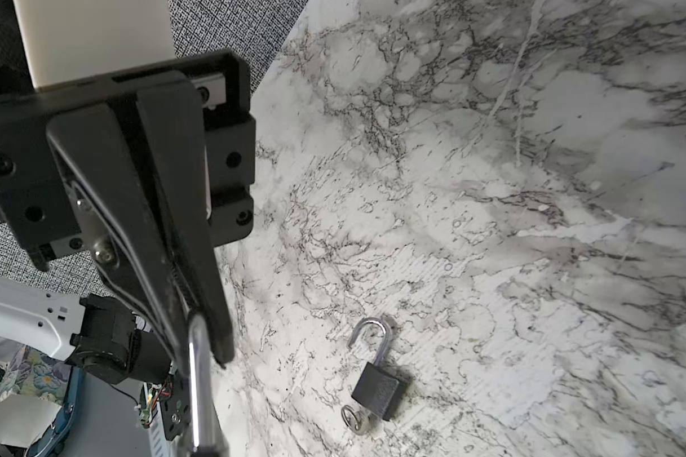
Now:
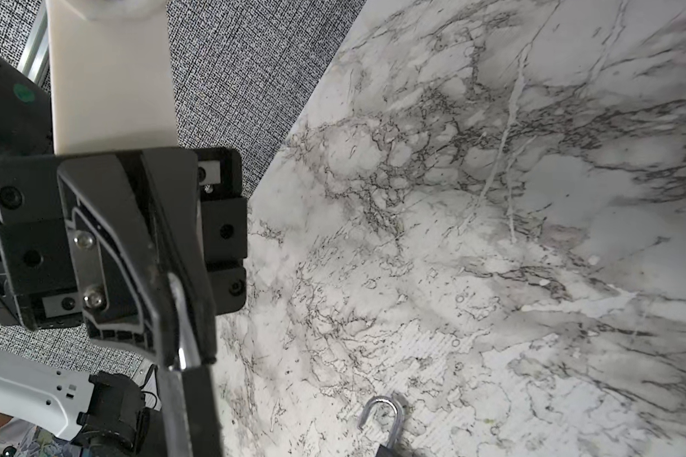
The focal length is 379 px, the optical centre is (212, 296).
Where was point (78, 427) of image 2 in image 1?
[72, 348]
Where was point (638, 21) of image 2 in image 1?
out of view
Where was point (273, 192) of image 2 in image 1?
[267, 108]
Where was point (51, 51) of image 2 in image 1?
moved
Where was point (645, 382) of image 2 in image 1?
[624, 304]
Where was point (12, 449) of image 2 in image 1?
[0, 371]
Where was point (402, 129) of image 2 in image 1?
[412, 37]
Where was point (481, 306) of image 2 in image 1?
[477, 231]
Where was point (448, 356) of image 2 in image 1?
[440, 280]
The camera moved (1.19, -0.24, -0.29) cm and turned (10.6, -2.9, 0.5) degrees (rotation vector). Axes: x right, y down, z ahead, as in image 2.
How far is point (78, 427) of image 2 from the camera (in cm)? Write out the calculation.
In image 1: (72, 348)
Lens distortion: small, but non-square pixels can throw off triangulation
Depth by eye ≈ 42.3 cm
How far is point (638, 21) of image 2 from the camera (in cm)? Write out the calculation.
In image 1: out of view, so can't triangulate
Depth by eye ≈ 23.8 cm
